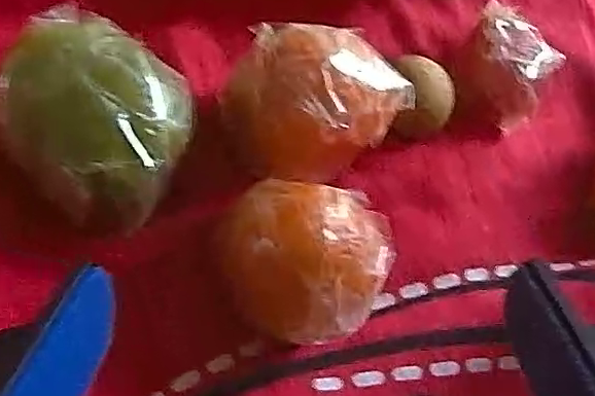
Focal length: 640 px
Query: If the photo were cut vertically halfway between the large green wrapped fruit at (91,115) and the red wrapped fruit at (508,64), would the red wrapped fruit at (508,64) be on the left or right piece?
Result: Right
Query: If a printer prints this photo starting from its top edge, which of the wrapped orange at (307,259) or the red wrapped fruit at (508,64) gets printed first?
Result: The red wrapped fruit
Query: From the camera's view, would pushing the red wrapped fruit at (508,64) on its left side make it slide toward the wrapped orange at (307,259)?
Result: No
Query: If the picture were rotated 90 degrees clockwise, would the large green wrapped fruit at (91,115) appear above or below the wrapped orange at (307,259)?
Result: Above
